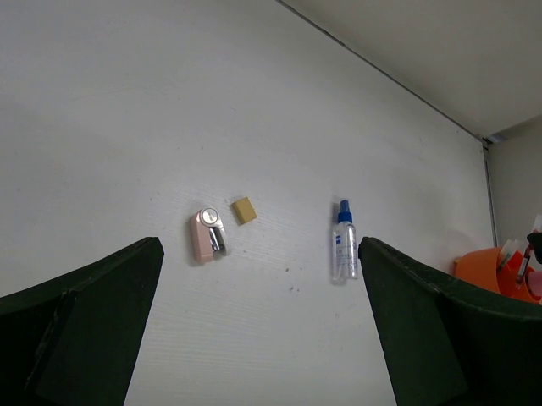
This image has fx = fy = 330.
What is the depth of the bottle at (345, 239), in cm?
53.3
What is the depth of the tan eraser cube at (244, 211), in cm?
45.9
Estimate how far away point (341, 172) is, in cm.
58.2
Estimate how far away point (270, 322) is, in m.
0.437
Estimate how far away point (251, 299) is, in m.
0.432
